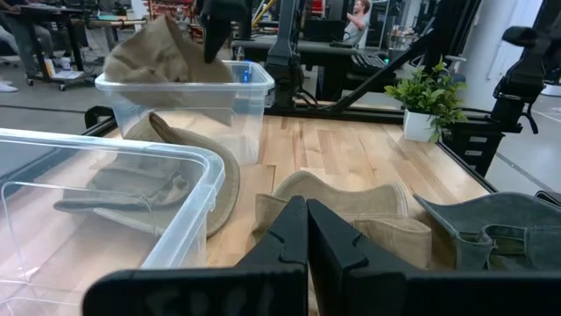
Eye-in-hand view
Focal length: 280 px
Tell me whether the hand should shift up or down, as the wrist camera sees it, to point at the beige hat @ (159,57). up
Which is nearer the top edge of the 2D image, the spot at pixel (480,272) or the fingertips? the fingertips
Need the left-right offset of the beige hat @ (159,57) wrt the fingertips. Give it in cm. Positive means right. -20.1
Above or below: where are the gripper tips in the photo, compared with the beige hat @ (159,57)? below
